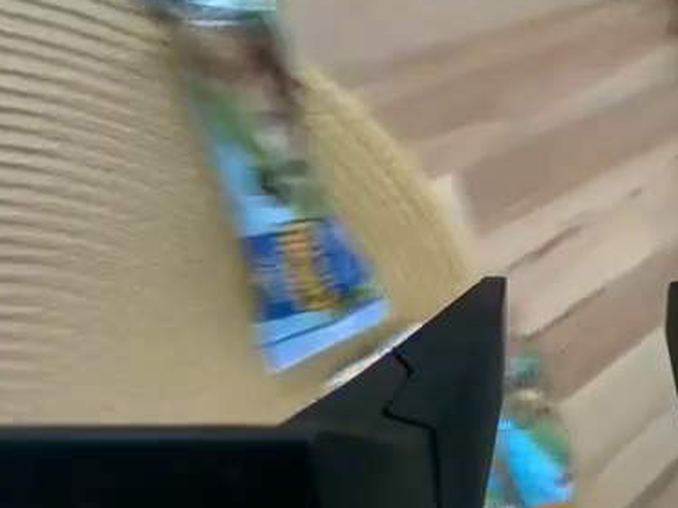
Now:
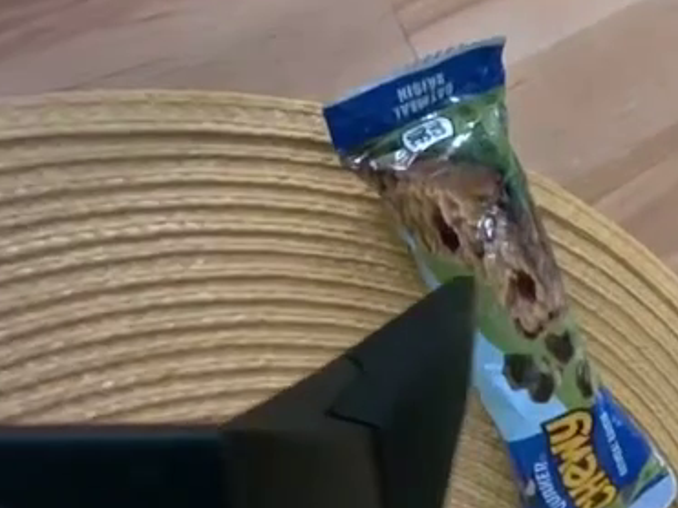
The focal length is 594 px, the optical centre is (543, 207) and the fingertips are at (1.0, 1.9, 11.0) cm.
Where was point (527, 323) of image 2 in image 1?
[273, 141]
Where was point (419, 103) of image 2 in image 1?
out of view
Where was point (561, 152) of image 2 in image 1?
[332, 45]
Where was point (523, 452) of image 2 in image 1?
[250, 247]
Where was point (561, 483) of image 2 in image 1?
[280, 278]
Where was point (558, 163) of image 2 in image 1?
[327, 53]
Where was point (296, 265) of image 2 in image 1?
[86, 77]
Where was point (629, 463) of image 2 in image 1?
[348, 278]
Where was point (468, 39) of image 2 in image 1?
out of view
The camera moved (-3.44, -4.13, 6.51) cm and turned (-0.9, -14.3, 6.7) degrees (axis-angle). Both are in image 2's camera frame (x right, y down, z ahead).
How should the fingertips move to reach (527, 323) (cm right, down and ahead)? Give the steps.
In image 1: (273, 141)
Lens distortion: small
With the camera's turn undone = (273, 141) rotated by (0.9, 14.3, -6.7) degrees = (430, 158)
Shift in y = 158 - 323 = -165 px
Pixels from centre = 158 - 207 = -49 px
Depth = (focal length * move down - pixels from centre * move ahead) / shift = (594 * (-4.13) - (-49) * 6.51) / (-165) = (-2453.22 - (-318.99)) / (-165) = -2134.23 / (-165) = 12.9 cm
Right of the camera = (x - centre x) * depth / focal length = (527 - 543) * 12.9 / 594 = -0.3 cm
Down from the camera = (y - centre y) * depth / focal length = (323 - 207) * 12.9 / 594 = 2.5 cm
From the fingertips = (right, down, depth) - fingertips = (-0.3, 2.5, 12.9) - (1.0, 1.9, 11.0) = (-1.3, 0.6, 1.9) cm
Would the fingertips close on that exact spot? no
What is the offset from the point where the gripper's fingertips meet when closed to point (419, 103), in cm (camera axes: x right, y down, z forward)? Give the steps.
In image 1: out of view, so can't triangulate
Depth ~ 12.6 cm
Right of the camera = (x - centre x) * depth / focal length = (419 - 543) * 12.6 / 594 = -2.6 cm
Down from the camera = (y - centre y) * depth / focal length = (103 - 207) * 12.6 / 594 = -2.2 cm
From the fingertips = (right, down, depth) - fingertips = (-2.6, -2.2, 12.6) - (1.0, 1.9, 11.0) = (-3.6, -4.1, 1.6) cm
Would the fingertips close on that exact spot? no
